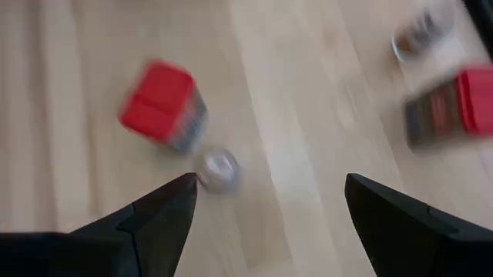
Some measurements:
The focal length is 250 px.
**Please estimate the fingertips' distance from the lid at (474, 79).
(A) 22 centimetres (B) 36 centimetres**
(A) 22 centimetres

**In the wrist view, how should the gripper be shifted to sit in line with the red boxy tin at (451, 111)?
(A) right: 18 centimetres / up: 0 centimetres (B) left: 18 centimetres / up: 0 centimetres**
(A) right: 18 centimetres / up: 0 centimetres

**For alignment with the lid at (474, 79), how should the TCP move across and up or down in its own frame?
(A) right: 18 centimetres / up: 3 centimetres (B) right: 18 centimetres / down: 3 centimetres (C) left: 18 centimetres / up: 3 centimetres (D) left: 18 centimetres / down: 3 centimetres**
(A) right: 18 centimetres / up: 3 centimetres

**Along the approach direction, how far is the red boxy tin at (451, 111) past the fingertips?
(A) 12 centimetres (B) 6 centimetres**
(A) 12 centimetres

